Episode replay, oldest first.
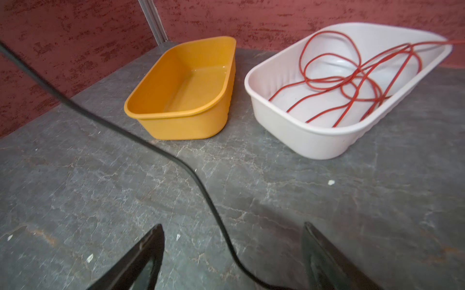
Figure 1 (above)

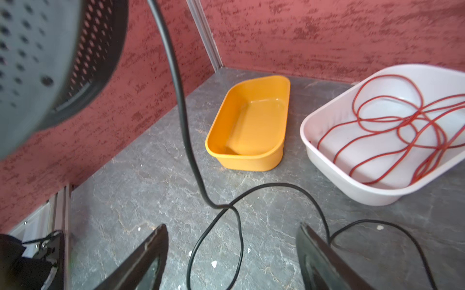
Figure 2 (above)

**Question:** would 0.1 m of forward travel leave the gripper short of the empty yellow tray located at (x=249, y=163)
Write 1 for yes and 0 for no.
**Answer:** 1

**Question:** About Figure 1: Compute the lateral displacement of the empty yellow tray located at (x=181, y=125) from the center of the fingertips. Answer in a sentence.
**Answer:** The arm's lateral step to align the jaws with the empty yellow tray located at (x=181, y=125) is 0.066 m left.

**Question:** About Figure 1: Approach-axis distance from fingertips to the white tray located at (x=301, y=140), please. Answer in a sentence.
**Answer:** The gripper's remaining advance to be level with the white tray located at (x=301, y=140) is 0.101 m.

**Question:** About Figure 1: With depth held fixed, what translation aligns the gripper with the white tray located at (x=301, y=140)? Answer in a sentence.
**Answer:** Getting the TCP in line with the white tray located at (x=301, y=140) takes 0.083 m right and 0.006 m up.

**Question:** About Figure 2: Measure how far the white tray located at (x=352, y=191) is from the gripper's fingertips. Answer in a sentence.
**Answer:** The straight-line distance between the gripper tips and the white tray located at (x=352, y=191) is 0.211 m.

